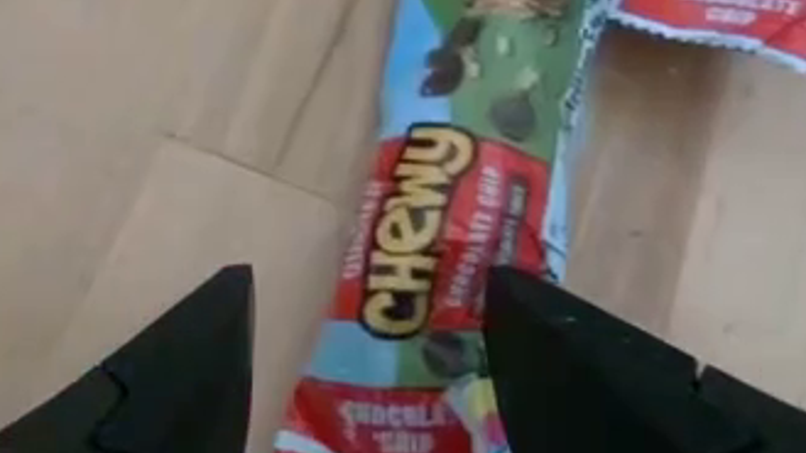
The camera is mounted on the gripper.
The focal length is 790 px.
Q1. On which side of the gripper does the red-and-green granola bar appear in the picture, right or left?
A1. right

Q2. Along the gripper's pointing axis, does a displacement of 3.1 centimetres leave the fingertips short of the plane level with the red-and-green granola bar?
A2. no

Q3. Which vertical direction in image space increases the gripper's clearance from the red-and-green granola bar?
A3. down

